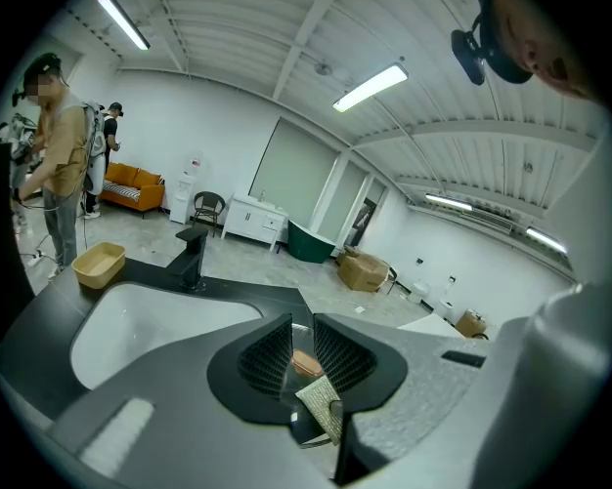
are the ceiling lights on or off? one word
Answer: on
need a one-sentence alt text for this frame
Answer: Fisheye gripper view of a sink counter in a white room with people, an orange sofa and a green bathtub.
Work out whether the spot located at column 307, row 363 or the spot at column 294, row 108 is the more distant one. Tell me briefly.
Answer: I think the spot at column 294, row 108.
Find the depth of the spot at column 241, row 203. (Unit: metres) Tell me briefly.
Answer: It's 2.32 m away.
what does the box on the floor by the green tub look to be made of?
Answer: cardboard
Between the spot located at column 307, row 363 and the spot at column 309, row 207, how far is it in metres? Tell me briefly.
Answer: Approximately 3.44 m.
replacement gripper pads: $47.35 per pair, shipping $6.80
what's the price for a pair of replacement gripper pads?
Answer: $47.35 per pair
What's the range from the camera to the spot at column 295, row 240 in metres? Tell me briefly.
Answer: That's 2.96 m.
